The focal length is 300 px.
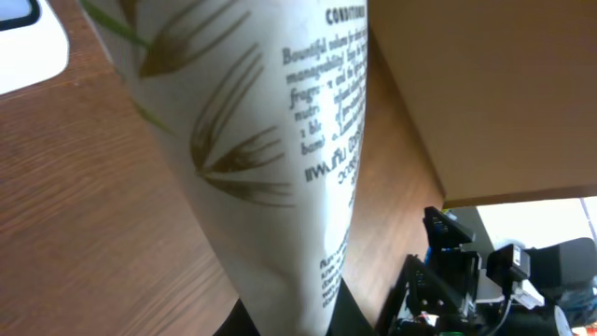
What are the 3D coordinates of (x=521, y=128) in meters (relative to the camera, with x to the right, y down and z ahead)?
(0.557, -0.101, 0.752)

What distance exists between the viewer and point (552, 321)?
0.371 m

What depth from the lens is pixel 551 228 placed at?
7.504 ft

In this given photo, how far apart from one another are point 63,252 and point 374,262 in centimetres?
51.5

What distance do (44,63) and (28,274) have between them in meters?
0.186

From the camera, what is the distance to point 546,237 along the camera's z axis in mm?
2341

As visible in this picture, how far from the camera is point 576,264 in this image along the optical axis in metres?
2.013

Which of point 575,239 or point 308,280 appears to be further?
point 575,239

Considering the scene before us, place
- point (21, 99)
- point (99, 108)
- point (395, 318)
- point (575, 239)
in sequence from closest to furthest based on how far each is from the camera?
point (21, 99), point (99, 108), point (395, 318), point (575, 239)

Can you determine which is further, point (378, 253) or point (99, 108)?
point (378, 253)

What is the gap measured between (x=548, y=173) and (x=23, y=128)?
101.9cm

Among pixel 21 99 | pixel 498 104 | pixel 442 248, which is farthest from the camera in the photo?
pixel 498 104

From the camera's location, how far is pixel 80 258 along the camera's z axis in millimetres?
285

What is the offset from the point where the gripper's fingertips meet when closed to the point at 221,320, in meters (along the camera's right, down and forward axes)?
(-0.095, 0.152, 0.273)

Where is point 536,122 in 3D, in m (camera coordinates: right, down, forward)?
(0.575, -0.112, 0.726)

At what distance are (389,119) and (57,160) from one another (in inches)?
27.72

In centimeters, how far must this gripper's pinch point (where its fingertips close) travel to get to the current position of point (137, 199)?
29.5

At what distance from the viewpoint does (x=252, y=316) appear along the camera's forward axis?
62 mm

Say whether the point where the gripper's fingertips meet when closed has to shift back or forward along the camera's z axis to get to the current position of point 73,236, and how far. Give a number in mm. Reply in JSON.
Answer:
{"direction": "forward", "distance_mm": 189}

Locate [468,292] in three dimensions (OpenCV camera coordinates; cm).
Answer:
(21.7, 15.9, 38.5)

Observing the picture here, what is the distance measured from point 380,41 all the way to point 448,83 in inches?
8.65

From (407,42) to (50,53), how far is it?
784 millimetres

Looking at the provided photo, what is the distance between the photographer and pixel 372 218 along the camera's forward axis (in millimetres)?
644

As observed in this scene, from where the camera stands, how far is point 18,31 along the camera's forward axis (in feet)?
0.773

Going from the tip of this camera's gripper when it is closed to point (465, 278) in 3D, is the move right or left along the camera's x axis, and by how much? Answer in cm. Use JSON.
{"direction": "right", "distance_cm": 22.6}

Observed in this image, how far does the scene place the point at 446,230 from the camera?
1.481ft

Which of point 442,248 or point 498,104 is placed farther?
point 498,104
